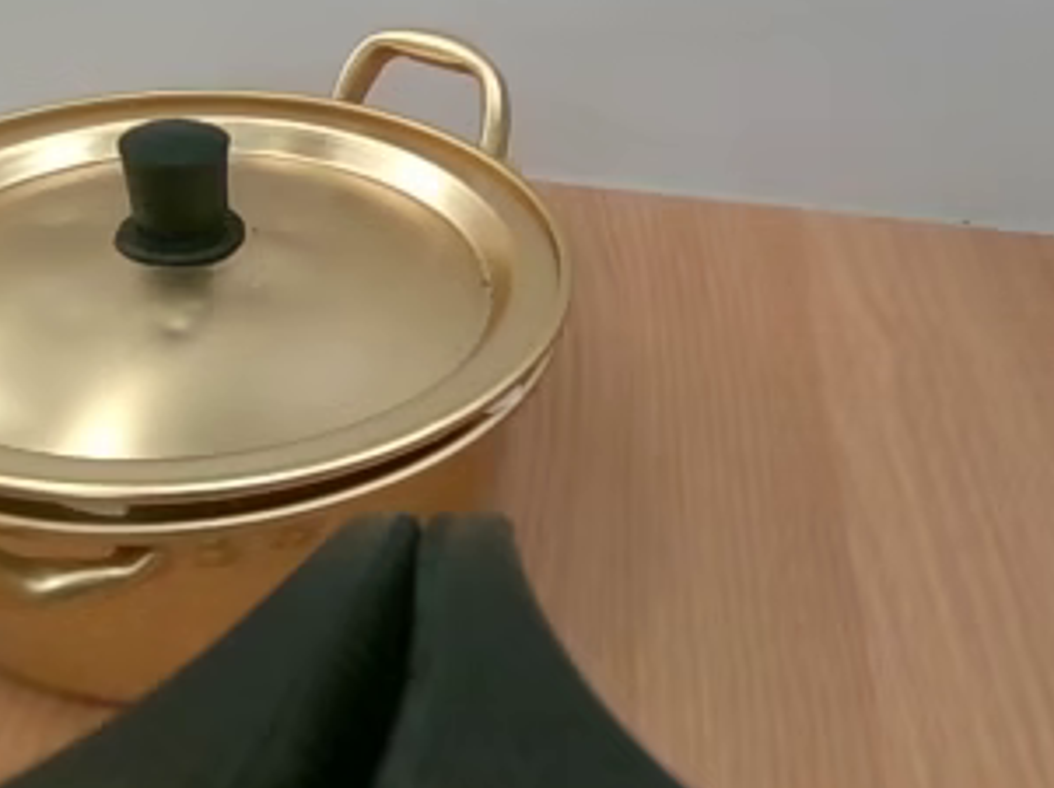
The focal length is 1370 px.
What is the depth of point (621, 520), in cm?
34.5
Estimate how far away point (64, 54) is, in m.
0.493
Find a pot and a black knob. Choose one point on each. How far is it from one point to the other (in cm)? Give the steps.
Pot: at (208, 355), depth ~ 26.3 cm
Black knob: at (180, 194), depth ~ 27.8 cm
Offset across the image ~ 3.3 cm
Depth offset = 27.8 - 26.3 = 1.5 cm
Straight-line distance = sqrt(offset across the image**2 + depth offset**2) = sqrt(3.3**2 + 1.5**2) = 3.6 cm
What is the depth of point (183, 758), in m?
0.072
